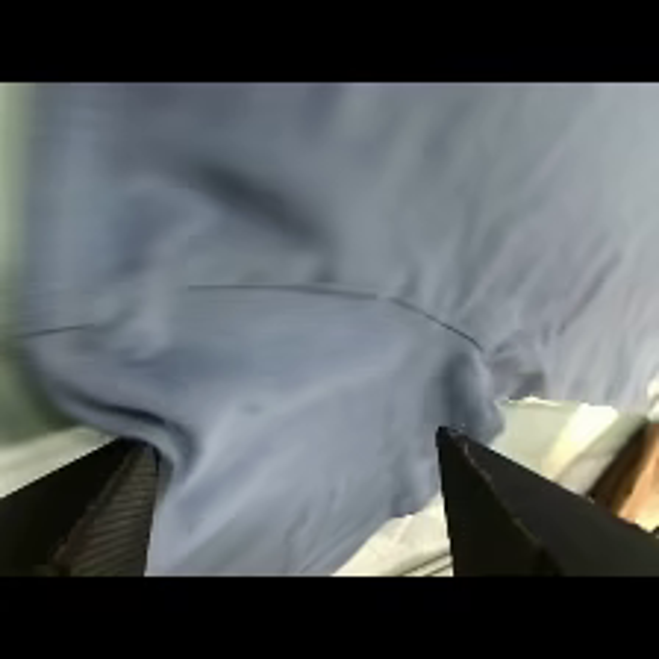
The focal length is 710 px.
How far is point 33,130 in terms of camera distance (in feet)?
0.397
